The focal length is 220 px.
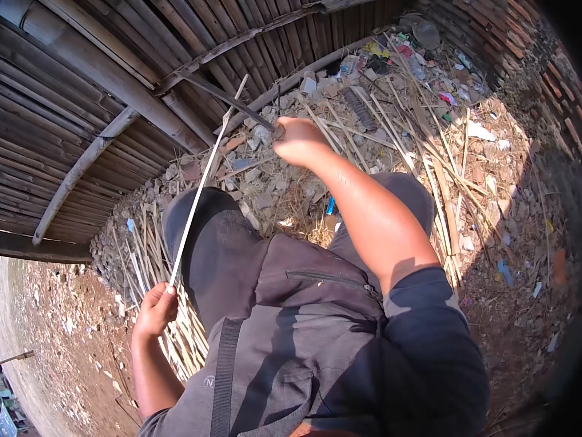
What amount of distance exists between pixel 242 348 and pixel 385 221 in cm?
26.4

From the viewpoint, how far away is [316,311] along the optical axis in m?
0.338

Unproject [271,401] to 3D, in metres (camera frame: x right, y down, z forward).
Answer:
(-0.014, 0.191, 0.176)

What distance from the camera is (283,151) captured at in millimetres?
378

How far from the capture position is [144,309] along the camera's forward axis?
0.330 m

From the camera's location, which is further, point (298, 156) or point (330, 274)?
point (298, 156)

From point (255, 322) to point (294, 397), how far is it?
166mm

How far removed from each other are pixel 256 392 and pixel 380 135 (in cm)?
86.7

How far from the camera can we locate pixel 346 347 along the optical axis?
0.241m

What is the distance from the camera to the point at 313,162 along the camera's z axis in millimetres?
359

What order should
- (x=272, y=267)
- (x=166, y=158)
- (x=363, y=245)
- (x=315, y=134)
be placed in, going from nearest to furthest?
(x=272, y=267) < (x=363, y=245) < (x=315, y=134) < (x=166, y=158)

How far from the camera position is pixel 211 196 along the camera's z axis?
431mm

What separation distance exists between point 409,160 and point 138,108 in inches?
37.22

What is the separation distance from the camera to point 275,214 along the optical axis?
0.779m

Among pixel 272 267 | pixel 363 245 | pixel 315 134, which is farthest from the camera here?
pixel 315 134

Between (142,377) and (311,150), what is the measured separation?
522 millimetres

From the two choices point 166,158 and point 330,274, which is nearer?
point 330,274

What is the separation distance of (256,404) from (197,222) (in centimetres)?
32.1

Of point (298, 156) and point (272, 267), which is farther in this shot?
point (298, 156)

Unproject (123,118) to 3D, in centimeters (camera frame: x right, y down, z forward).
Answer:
(-51.1, -31.5, 50.0)

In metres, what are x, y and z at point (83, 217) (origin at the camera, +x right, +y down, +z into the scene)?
(-1.091, -0.003, 0.805)

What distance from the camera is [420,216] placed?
358mm

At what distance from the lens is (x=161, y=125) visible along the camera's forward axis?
60.5 centimetres
